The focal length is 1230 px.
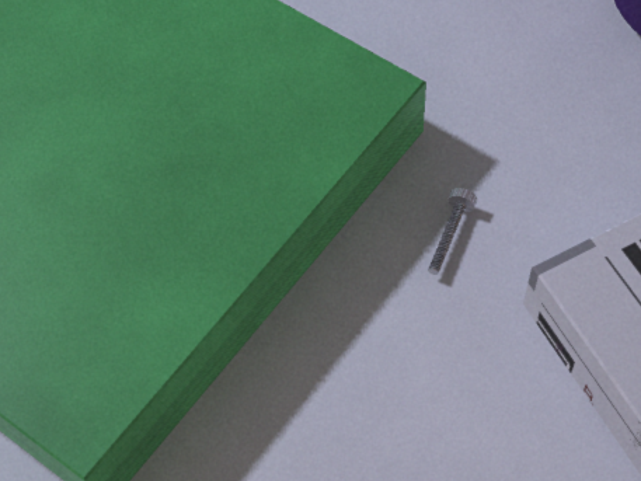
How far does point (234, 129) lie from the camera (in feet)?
1.37

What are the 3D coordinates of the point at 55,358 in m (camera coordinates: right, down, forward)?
(-0.082, 0.036, 0.378)

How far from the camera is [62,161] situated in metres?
0.41

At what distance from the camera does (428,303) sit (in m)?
0.42

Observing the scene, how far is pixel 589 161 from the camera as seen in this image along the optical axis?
442 millimetres

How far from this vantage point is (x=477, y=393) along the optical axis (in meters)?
0.40

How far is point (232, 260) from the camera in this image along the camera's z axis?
0.39 m

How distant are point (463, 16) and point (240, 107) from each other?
10.7 cm

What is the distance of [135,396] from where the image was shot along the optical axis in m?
0.37

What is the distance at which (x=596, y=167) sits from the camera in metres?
0.44

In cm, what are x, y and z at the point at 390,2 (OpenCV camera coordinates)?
(2.7, -9.2, 48.2)
